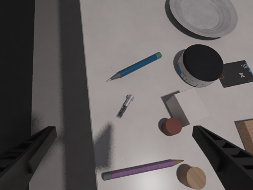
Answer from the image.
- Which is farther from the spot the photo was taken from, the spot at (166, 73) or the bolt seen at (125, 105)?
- the spot at (166, 73)
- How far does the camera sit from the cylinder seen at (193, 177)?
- 25.1 centimetres
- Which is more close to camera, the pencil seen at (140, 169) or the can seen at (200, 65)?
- the pencil
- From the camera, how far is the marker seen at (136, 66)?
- 32.5 centimetres
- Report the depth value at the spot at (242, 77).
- 36.2 centimetres
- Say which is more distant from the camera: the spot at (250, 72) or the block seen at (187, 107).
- the spot at (250, 72)
